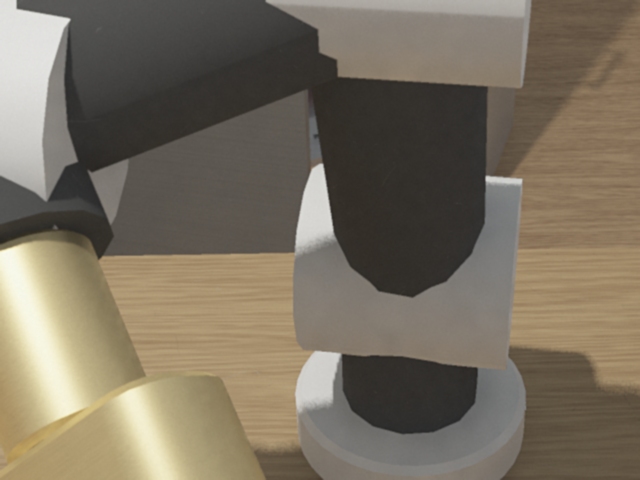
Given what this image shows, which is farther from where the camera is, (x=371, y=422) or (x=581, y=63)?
(x=581, y=63)

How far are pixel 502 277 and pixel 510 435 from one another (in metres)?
0.125

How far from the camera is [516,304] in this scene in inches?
34.77

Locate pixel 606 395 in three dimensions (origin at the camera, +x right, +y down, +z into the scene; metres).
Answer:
(0.178, 0.097, 0.809)

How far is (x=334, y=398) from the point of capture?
2.508 feet

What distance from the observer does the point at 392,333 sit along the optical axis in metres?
0.682

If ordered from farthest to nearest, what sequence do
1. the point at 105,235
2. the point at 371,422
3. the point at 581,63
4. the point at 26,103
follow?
the point at 581,63 → the point at 371,422 → the point at 105,235 → the point at 26,103

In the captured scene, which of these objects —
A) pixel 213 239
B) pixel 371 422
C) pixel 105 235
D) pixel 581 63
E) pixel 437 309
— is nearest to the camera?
pixel 105 235

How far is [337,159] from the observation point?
593mm

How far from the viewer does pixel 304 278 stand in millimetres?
675

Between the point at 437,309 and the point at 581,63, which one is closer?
the point at 437,309

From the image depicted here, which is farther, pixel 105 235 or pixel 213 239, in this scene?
pixel 213 239

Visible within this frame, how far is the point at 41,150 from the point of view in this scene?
47.7cm

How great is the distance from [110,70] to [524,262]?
0.490m

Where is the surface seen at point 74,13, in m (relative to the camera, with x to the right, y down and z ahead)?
(-0.093, -0.086, 0.494)

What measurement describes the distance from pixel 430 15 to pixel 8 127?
6.31 inches

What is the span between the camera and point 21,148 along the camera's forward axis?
1.569 ft

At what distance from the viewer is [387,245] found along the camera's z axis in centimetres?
63.1

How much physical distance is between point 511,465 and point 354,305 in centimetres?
15.8

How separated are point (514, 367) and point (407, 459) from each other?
102mm

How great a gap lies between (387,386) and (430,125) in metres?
0.212

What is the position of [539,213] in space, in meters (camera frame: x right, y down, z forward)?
(0.364, -0.044, 2.156)

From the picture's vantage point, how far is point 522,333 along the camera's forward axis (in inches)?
33.82
